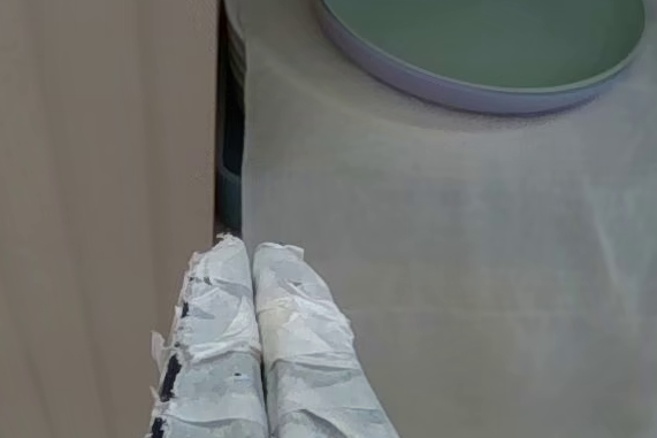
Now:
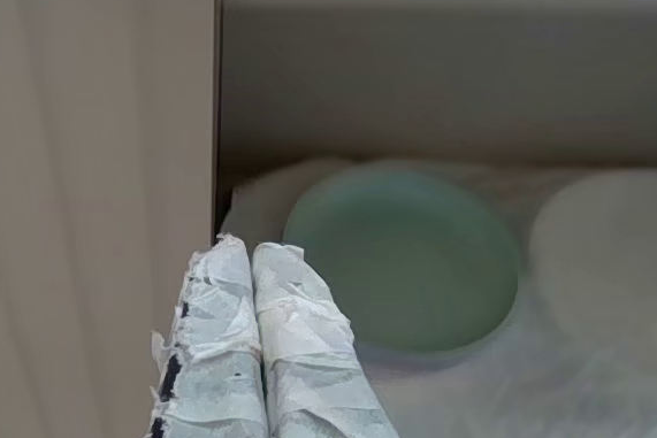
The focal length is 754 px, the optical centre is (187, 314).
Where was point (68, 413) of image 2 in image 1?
[2, 138]
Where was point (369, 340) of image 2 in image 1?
[441, 78]
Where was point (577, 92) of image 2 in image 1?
out of view
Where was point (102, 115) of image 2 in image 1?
out of view
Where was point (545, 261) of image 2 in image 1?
out of view
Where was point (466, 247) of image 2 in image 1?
out of view
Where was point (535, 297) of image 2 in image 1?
out of view
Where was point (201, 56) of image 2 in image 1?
out of view
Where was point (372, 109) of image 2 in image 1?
out of view
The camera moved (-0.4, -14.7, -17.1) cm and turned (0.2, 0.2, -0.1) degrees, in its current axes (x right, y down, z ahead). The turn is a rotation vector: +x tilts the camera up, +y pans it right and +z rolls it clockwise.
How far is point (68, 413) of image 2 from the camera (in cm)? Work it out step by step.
Same point in image 1: (2, 138)
Lens distortion: small
With the camera's turn undone = (2, 138) rotated by (-0.2, -0.2, 0.1) degrees = (0, 140)
Shift in y = 140 − 413 = -273 px
Pixels from centre = 140 − 314 = -174 px
Depth = (focal length × move down − pixels from centre × move ahead) ÷ shift = (754 × (-14.7) − (-174) × (-17.1)) ÷ (-273) = (-11083.8 − 2975.4) ÷ (-273) = -14059.2 ÷ (-273) = 51.5 cm
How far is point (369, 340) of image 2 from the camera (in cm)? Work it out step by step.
Same point in image 1: (441, 78)
Lens distortion: small
With the camera's turn undone = (441, 78) rotated by (-0.2, -0.2, 0.1) degrees = (438, 82)
Shift in y = 82 − 340 = -258 px
Pixels from centre = 82 − 314 = -232 px
Depth = (focal length × move down − pixels from centre × move ahead) ÷ shift = (754 × (-14.7) − (-232) × (-17.1)) ÷ (-258) = (-11083.8 − 3967.2) ÷ (-258) = -15051 ÷ (-258) = 58.3 cm
